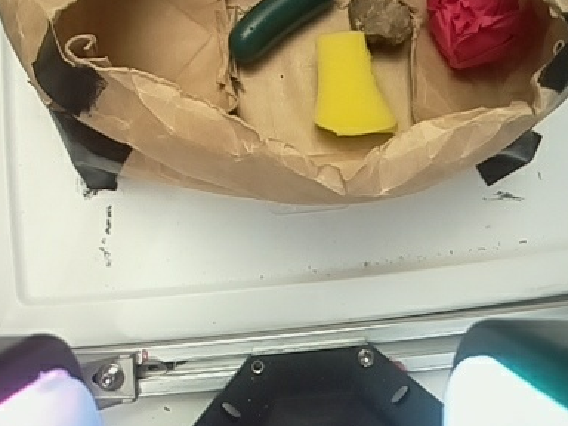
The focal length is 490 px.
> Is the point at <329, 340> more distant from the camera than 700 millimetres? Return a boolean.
false
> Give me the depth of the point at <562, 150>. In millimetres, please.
It's about 290 millimetres away.
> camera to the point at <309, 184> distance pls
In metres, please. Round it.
Around 0.16 metres.
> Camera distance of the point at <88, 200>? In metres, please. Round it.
Its depth is about 0.28 metres.
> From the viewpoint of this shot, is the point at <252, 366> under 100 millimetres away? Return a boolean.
false
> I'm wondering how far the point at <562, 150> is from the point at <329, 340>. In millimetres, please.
I get 178 millimetres.
